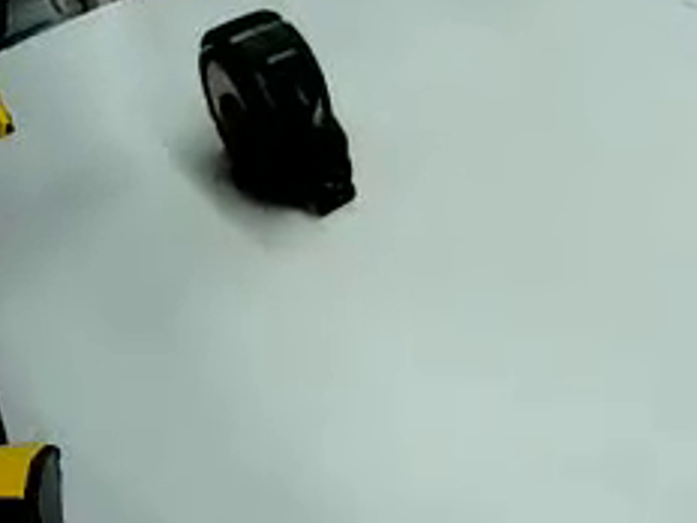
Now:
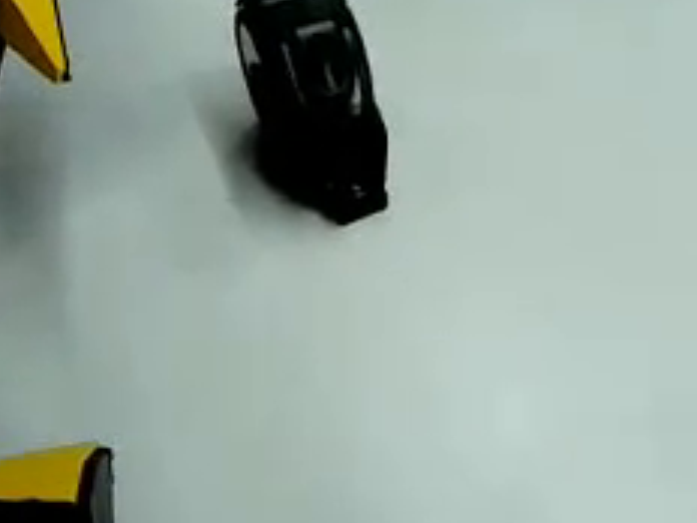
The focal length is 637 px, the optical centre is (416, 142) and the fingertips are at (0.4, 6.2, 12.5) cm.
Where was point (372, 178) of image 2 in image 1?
[343, 175]
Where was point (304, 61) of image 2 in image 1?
[278, 85]
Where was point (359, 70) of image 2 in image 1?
[319, 88]
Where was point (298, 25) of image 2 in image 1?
[268, 55]
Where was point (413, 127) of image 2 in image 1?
[366, 131]
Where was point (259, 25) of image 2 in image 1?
[232, 60]
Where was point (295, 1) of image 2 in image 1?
[261, 36]
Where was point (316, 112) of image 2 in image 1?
[289, 127]
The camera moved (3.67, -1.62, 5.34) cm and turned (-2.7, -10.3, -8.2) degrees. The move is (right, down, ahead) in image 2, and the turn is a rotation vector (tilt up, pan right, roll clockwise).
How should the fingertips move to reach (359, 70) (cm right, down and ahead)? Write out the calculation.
In image 1: (319, 88)
Lens distortion: small
Without the rotation = (319, 88) rotated by (2.7, 10.3, 8.2) degrees = (444, 53)
Disparity in x = 444 - 359 = 85 px
Pixels from centre = 444 - 416 = 28 px
Depth = (focal length * move right - pixels from centre * move ahead) / disparity = (637 * 3.67 - 28 * 5.34) / 85 = (2337.79 - 149.52) / 85 = 2188.27 / 85 = 25.7 cm
Right of the camera = (x - centre x) * depth / focal length = (359 - 416) * 25.7 / 637 = -2.3 cm
Down from the camera = (y - centre y) * depth / focal length = (70 - 142) * 25.7 / 637 = -2.9 cm
Offset = (right, down, depth) - fingertips = (-2.3, -2.9, 25.7) - (0.4, 6.2, 12.5) = (-2.7, -9.1, 13.2) cm
Between the fingers? no
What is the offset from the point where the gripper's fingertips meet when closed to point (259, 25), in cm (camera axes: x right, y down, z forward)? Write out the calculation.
In image 1: (232, 60)
Lens distortion: small
Without the rotation = (232, 60) rotated by (2.7, 10.3, 8.2) degrees = (365, 16)
Disparity in x = 365 - 259 = 106 px
Pixels from centre = 365 - 416 = -51 px
Depth = (focal length * move right - pixels from centre * move ahead) / disparity = (637 * 3.67 - (-51) * 5.34) / 106 = (2337.79 - (-272.34)) / 106 = 2610.13 / 106 = 24.6 cm
Right of the camera ~ -6.2 cm
Down from the camera ~ -4.7 cm
Offset = (right, down, depth) - fingertips = (-6.2, -4.7, 24.6) - (0.4, 6.2, 12.5) = (-6.6, -10.9, 12.1) cm
Between the fingers? no
